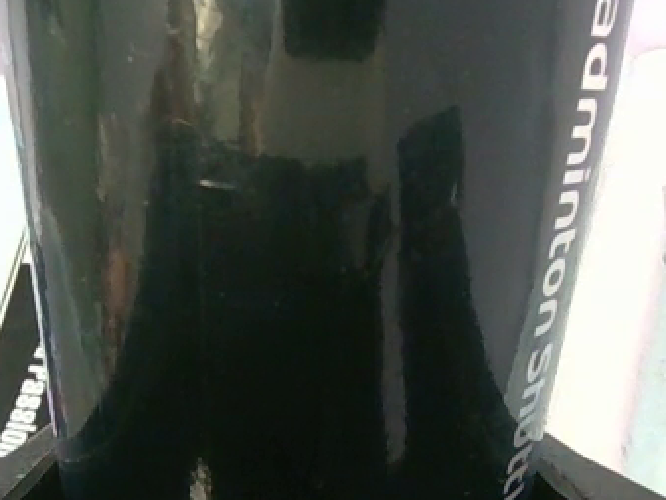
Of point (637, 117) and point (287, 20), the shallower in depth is point (287, 20).
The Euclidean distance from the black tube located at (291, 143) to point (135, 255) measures 1.9 cm.
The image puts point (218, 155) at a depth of 6.7 cm.
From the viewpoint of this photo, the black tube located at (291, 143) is 6.6 cm away.
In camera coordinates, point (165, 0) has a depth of 6.3 cm.
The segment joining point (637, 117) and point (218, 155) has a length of 58.1 cm.
